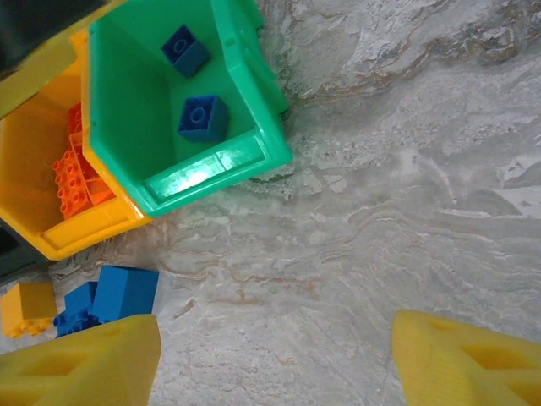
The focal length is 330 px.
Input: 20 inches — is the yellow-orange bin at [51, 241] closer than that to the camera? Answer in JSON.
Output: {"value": true}
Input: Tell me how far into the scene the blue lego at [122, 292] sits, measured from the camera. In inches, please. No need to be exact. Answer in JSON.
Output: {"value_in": 10}
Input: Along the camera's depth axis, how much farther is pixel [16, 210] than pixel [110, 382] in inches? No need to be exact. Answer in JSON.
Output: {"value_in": 8}
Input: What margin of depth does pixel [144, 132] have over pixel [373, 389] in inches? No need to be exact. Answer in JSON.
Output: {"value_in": 3}
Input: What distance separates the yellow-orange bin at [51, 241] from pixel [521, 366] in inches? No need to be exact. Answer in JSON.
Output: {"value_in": 13}
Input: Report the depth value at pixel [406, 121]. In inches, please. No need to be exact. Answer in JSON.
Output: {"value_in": 8}
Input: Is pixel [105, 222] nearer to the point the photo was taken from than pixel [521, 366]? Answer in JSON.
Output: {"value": false}
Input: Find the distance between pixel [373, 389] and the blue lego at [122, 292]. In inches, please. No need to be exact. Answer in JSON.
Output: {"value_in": 7}
